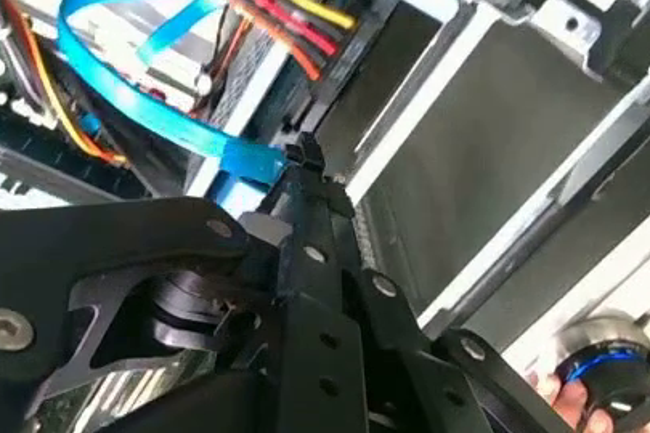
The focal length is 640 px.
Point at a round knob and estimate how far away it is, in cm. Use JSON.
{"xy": [604, 358], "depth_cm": 40.5}
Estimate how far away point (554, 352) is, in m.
0.427
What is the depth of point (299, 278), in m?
0.108
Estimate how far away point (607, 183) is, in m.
0.160
